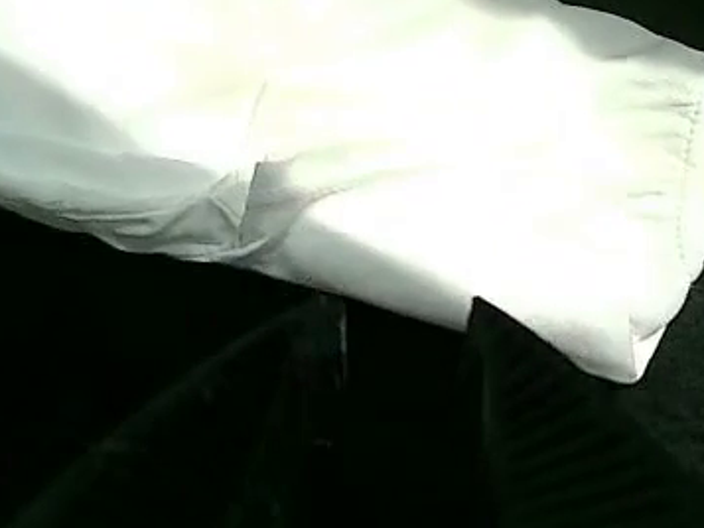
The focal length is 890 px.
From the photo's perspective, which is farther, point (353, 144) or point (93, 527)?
point (353, 144)

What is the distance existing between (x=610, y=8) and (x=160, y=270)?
0.598ft

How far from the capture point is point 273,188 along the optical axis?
0.948 feet

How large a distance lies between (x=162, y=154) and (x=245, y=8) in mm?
58

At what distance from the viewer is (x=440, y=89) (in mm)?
299

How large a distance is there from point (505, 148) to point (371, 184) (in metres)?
0.047

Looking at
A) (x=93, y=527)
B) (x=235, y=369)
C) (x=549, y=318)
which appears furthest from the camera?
(x=549, y=318)

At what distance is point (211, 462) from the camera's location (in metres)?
0.102

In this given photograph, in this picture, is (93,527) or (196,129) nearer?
(93,527)

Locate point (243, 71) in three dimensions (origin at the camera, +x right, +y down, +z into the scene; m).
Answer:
(-0.037, -0.065, 0.298)

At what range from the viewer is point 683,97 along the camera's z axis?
0.973 ft

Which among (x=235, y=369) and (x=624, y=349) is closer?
(x=235, y=369)

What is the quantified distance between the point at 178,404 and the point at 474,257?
0.185m

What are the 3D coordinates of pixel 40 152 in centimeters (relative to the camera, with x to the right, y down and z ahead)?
(-10.0, -3.6, 29.1)

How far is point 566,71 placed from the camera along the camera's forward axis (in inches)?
11.76

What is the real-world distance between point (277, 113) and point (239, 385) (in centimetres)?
19.2

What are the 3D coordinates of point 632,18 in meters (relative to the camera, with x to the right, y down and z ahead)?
(0.100, -0.087, 0.308)

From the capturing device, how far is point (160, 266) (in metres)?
0.307

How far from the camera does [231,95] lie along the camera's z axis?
0.297 m

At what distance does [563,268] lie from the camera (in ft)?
0.943

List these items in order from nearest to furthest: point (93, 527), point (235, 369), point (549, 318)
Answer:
point (93, 527), point (235, 369), point (549, 318)

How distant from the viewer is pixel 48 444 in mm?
306
